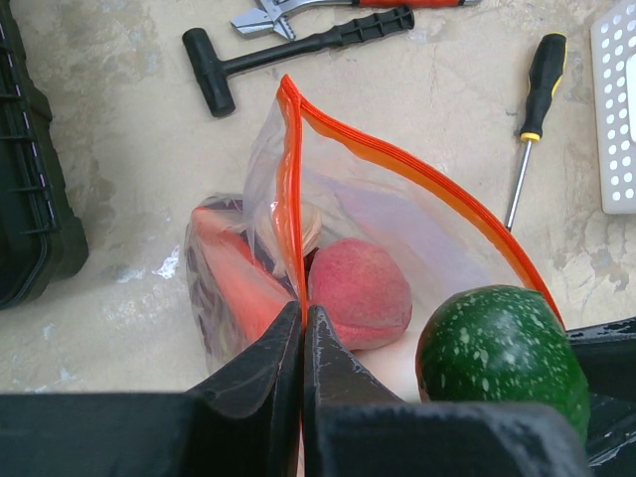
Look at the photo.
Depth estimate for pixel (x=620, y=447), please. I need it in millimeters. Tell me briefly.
From the lens, pixel (x=620, y=447) is about 397 mm away.
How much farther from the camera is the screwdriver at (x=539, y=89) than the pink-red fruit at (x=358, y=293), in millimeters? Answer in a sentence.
The camera's distance to the screwdriver at (x=539, y=89) is greater than its distance to the pink-red fruit at (x=358, y=293) by 133 mm.
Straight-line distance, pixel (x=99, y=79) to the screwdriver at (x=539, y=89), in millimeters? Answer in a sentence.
Taking depth into account, pixel (x=99, y=79) and the screwdriver at (x=539, y=89) are 391 mm apart.
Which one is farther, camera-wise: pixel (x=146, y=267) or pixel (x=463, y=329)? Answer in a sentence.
Of pixel (x=146, y=267) and pixel (x=463, y=329), the one sitting further away is pixel (x=146, y=267).
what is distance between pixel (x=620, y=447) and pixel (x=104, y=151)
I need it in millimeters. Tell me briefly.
The distance from pixel (x=620, y=447) to pixel (x=104, y=151) is 543 mm.
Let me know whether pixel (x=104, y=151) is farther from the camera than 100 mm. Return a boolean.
True
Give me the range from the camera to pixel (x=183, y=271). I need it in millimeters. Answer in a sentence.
As far as I can tell, pixel (x=183, y=271) is 366 mm from the camera.
